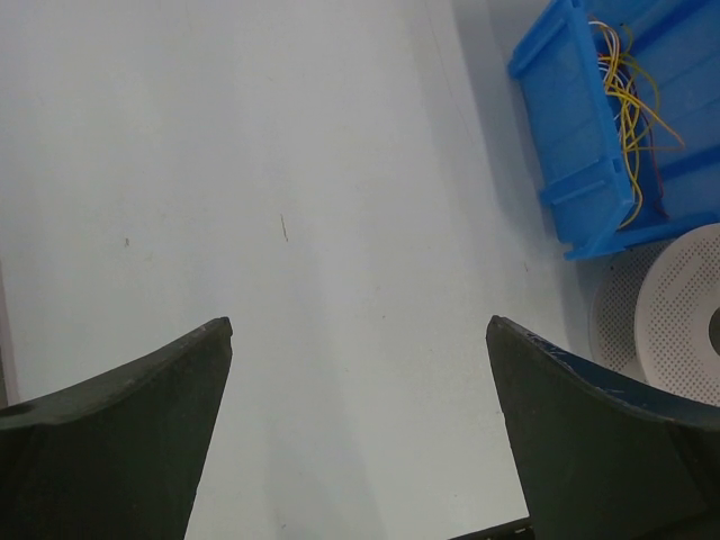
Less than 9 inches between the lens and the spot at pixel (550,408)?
yes
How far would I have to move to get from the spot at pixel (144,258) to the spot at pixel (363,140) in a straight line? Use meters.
0.229 meters
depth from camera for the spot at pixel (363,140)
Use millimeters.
424 millimeters
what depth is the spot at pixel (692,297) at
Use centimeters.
38.8 centimeters
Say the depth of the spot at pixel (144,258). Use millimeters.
388 millimeters
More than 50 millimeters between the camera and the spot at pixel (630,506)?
yes
